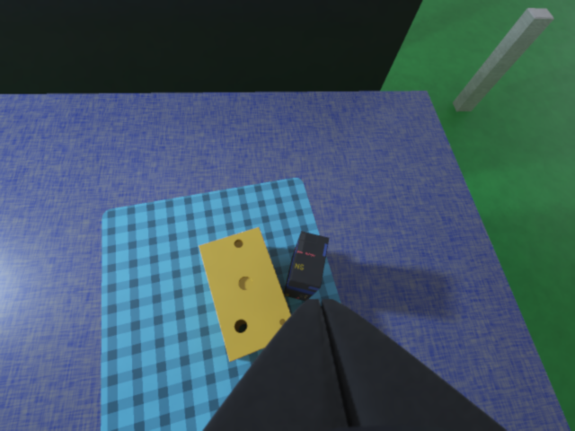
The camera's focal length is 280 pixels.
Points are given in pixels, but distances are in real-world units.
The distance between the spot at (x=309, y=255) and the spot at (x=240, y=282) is 0.08 metres.
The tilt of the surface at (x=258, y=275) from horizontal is 0°.
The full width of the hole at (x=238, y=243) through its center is 0.01 metres.
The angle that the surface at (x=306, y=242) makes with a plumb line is 90°.
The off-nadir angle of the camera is 25°.
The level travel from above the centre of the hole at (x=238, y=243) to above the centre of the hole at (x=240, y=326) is 0.08 metres.
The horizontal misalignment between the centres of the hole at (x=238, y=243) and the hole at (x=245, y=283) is 0.04 metres.
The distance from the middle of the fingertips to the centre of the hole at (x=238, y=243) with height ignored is 0.10 metres.
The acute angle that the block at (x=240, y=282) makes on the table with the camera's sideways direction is 69°.
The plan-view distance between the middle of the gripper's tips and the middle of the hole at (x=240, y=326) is 0.05 metres.
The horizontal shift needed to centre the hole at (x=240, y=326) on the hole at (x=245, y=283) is 0.04 metres.
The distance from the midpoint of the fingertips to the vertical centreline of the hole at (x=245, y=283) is 0.06 metres.
